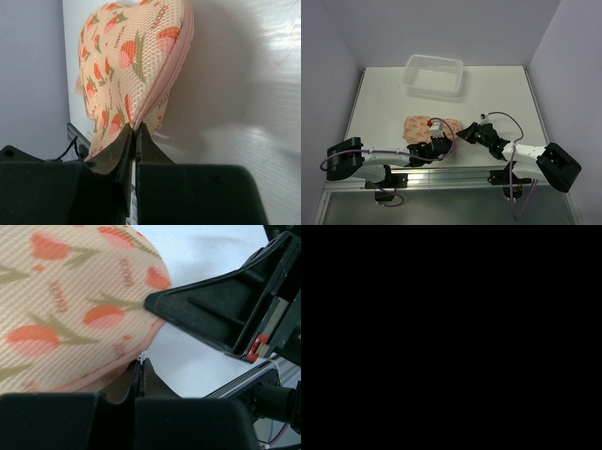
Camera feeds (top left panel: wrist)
Q: How far are the tips of the gripper jaws from the bag at (129, 58)?
[A] 87 millimeters
[B] 57 millimeters
A: [B]
